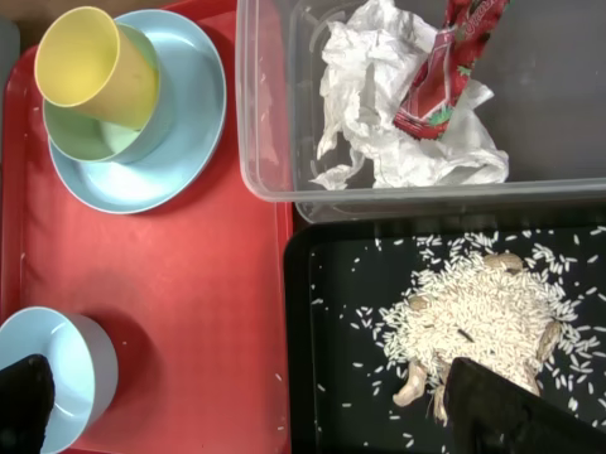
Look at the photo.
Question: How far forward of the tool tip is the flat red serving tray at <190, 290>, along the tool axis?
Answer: Something like 218 mm.

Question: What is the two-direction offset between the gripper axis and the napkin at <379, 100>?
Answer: The sideways and vertical offset from the gripper's axis to the napkin at <379, 100> is 83 mm to the right and 36 mm up.

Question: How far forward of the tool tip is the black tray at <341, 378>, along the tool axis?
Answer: Something like 151 mm.

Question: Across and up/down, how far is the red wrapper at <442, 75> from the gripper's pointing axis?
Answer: In the gripper frame, pointing the fingers straight at the red wrapper at <442, 75> calls for a shift of 118 mm to the right and 52 mm up.

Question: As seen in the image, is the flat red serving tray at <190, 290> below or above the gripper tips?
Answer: In the image, the flat red serving tray at <190, 290> is above the gripper tips.

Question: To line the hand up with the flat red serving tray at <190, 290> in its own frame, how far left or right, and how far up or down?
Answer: You'd move 50 mm to the left and 120 mm down.

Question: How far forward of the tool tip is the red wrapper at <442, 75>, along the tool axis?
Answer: Something like 195 mm.

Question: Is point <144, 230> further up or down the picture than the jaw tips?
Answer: In the picture, point <144, 230> appears further up.

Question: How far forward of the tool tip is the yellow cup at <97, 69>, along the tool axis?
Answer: Something like 262 mm.

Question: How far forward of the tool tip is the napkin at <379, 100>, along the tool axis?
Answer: Something like 203 mm.

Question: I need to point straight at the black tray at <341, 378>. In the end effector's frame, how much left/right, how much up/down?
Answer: In the end effector's frame, pointing the fingers straight at the black tray at <341, 378> calls for a shift of 66 mm to the right and 152 mm down.

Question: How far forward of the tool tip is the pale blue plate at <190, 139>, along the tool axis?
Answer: Something like 281 mm.

